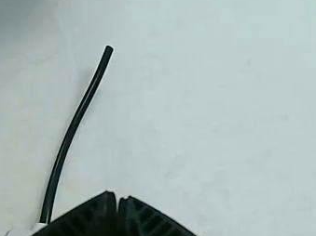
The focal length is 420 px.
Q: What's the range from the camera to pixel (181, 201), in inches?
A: about 8.7 inches
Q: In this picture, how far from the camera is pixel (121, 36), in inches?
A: about 11.7 inches
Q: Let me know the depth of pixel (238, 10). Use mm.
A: about 326 millimetres
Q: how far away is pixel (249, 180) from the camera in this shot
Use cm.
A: about 23.3 centimetres
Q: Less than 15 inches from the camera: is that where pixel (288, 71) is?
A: yes
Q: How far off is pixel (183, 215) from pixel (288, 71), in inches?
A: about 5.2 inches
